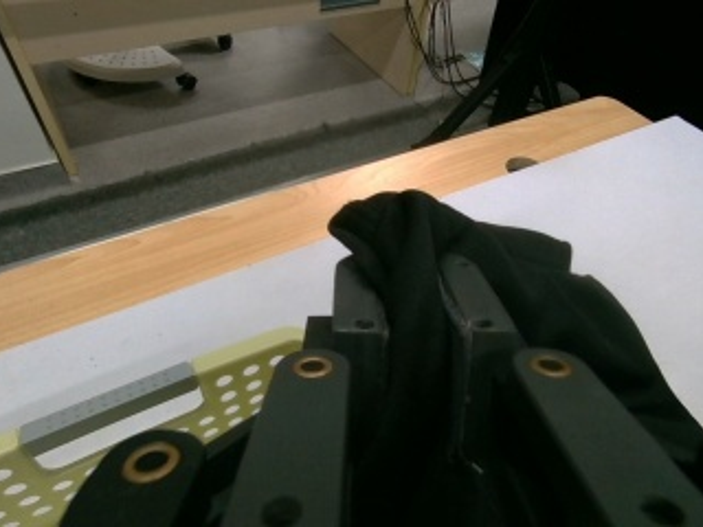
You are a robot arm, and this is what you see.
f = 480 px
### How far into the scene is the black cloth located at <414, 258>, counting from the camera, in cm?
9.6 cm

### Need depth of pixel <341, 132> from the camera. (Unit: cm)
156.6 cm

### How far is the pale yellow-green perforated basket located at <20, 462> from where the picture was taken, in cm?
21.8 cm

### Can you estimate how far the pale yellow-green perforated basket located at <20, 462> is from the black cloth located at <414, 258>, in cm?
22.5 cm

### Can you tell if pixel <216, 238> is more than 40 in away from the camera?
Nope

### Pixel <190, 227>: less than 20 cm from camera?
Nope

